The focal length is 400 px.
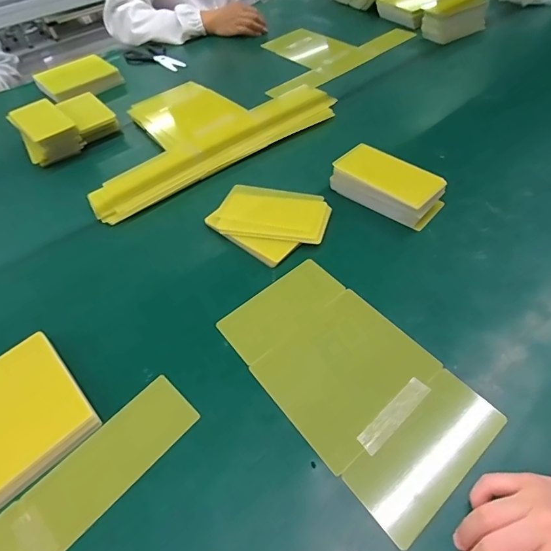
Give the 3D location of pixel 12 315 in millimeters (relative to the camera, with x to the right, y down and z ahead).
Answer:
(-325, 45, 560)

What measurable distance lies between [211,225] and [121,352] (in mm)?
189

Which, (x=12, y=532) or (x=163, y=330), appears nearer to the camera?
(x=12, y=532)

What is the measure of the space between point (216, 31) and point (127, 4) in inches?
8.71

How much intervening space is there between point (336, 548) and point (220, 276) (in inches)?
11.86

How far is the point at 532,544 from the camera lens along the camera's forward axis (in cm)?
25.5

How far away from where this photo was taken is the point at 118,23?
1015 millimetres

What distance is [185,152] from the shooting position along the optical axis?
667mm

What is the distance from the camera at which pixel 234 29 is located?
3.215 feet

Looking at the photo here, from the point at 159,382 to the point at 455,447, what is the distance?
283 millimetres

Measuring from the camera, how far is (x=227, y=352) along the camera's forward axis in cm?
44.4

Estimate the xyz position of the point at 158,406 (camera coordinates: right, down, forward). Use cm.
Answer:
(-10.9, 12.2, 42.0)

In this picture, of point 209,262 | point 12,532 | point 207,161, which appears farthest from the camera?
point 207,161

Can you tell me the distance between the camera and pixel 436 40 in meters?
0.853

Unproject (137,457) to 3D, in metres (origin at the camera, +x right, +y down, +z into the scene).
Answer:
(-0.118, 0.158, 0.395)

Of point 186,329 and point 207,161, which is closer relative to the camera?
point 186,329

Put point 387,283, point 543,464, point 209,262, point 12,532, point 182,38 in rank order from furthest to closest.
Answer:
1. point 182,38
2. point 209,262
3. point 387,283
4. point 12,532
5. point 543,464

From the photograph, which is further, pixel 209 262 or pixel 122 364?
pixel 209 262

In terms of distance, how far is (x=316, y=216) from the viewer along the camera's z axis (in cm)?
52.4

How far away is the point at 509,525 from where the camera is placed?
0.873ft

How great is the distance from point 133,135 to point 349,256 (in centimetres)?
51.6

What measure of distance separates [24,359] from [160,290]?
0.146 m

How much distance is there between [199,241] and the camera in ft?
1.842
